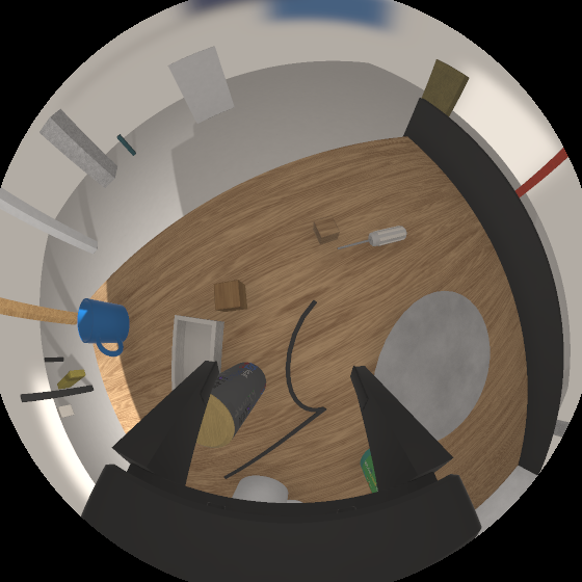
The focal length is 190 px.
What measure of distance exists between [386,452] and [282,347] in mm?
199

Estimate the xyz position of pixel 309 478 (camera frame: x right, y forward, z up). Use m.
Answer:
(0.029, 0.201, -0.299)

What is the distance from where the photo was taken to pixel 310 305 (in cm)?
24.7

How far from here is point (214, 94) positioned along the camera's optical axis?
122.1 centimetres

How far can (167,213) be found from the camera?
4.076 ft

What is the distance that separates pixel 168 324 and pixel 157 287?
7.0 centimetres

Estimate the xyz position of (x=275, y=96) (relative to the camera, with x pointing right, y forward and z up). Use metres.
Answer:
(-0.190, 1.525, 2.463)

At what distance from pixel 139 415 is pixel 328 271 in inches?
17.21

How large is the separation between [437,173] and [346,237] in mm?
309

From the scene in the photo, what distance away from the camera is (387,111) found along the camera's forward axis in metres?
1.38

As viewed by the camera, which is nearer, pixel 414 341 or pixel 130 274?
pixel 414 341

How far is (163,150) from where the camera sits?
146.3 cm

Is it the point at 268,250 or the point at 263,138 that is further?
the point at 263,138

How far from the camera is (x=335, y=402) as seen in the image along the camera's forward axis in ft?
0.74

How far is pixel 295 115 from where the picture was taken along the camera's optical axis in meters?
1.39

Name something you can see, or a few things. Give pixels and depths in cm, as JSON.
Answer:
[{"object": "mug", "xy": [104, 324], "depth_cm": 20.6}, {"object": "screwdriver", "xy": [384, 237], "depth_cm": 24.2}, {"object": "block", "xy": [325, 230], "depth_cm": 24.2}, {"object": "can", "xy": [231, 403], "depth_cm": 12.3}, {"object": "plate", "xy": [437, 361], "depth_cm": 21.9}, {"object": "tray", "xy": [194, 345], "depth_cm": 24.9}]

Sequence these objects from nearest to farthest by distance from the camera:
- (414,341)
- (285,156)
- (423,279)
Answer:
(414,341), (423,279), (285,156)

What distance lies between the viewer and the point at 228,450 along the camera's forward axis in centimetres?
21.8
